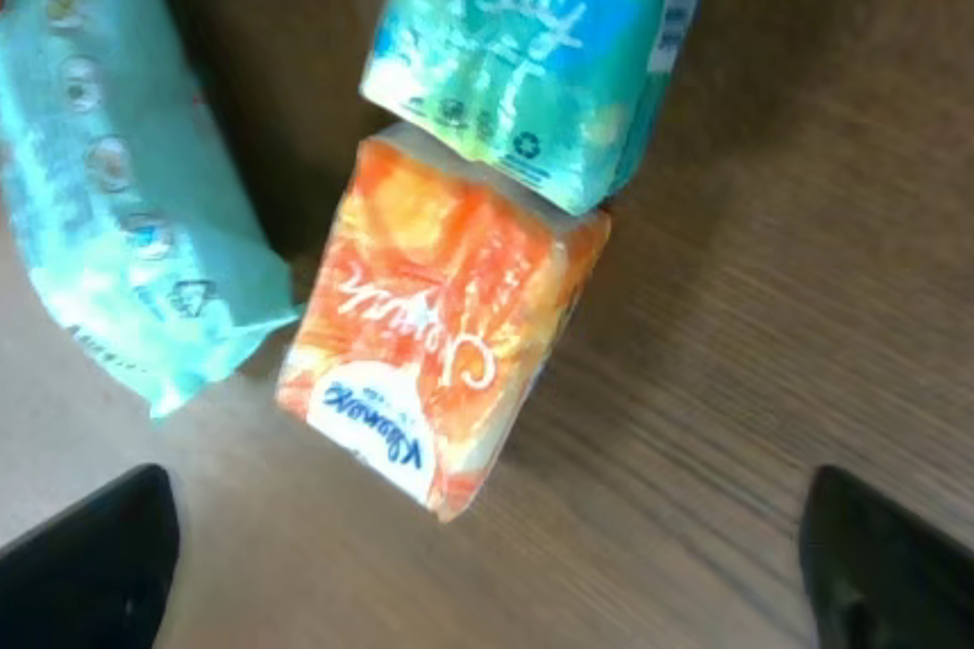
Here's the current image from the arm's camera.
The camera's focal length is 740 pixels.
What's the fingertip-to-target distance if the target is the crinkled packet at [157, 273]? Tell me briefly.
=> The gap is 11.0 cm.
